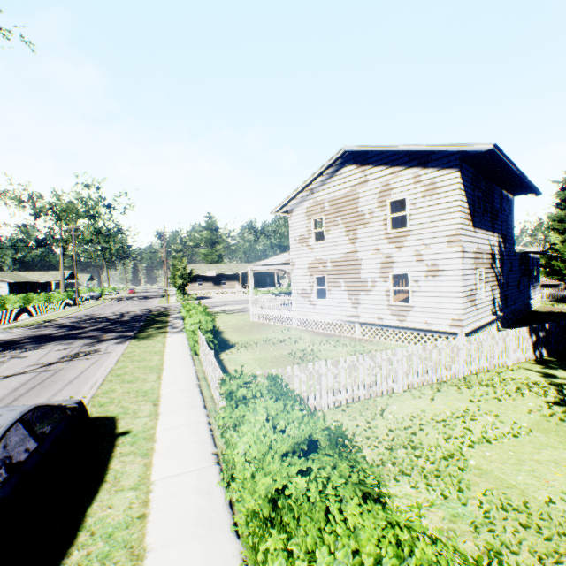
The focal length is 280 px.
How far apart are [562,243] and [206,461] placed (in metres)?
50.9

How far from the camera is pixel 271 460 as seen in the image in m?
2.72

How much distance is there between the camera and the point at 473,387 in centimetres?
836

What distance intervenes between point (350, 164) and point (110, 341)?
1723cm

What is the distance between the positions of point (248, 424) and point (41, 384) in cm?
1085

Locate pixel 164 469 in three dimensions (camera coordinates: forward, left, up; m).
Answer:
(5.17, 2.16, -3.40)

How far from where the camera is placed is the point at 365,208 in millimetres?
14680

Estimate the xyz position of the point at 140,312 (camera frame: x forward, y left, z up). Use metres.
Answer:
(32.09, 16.20, -3.36)

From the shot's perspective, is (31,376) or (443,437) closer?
(443,437)

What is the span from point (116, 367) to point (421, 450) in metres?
11.2

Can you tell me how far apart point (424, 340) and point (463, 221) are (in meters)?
5.94

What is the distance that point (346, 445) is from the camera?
3.18 m

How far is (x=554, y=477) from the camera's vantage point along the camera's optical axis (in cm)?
472

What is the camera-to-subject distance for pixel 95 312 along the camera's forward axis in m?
34.3

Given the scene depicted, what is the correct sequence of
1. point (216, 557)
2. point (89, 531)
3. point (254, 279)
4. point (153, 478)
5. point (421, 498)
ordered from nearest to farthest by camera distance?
1. point (216, 557)
2. point (89, 531)
3. point (421, 498)
4. point (153, 478)
5. point (254, 279)

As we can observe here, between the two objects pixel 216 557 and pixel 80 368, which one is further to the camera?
pixel 80 368

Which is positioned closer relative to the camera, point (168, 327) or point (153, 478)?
point (153, 478)

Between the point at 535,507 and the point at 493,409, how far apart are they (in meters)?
3.25

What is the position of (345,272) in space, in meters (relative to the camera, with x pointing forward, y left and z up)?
(15.84, -3.49, 0.57)

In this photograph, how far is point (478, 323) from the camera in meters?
12.9

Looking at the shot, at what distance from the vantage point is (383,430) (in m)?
6.32

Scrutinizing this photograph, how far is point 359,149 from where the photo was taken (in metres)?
14.2

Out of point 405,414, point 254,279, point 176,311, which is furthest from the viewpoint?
point 254,279
